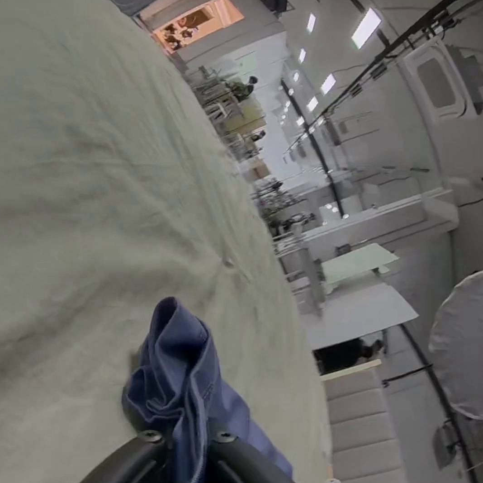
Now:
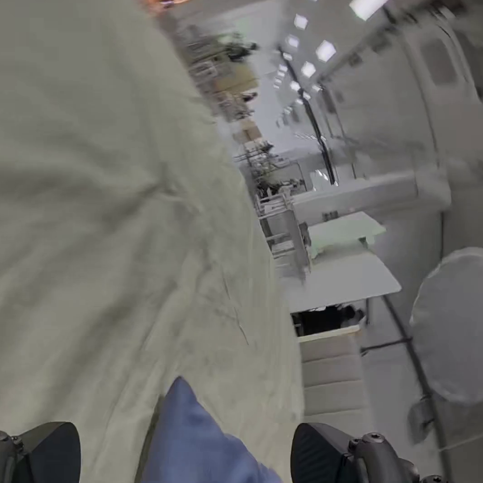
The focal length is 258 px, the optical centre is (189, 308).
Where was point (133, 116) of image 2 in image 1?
[191, 193]
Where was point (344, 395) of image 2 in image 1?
[370, 429]
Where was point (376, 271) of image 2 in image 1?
[391, 300]
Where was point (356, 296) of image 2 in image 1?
[373, 328]
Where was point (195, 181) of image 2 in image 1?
[238, 246]
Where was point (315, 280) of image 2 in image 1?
[333, 316]
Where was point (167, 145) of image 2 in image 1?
[217, 217]
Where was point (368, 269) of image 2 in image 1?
[383, 300]
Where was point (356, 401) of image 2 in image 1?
[382, 434]
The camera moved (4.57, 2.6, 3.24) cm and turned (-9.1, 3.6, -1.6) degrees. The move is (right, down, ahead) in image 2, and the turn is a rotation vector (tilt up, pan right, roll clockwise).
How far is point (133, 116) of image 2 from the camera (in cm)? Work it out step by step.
In image 1: (191, 193)
Lens distortion: too large to triangulate
Depth ≈ 20.6 cm
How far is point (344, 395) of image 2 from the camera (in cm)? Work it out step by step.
In image 1: (370, 429)
Lens distortion: too large to triangulate
Depth ≈ 107.4 cm
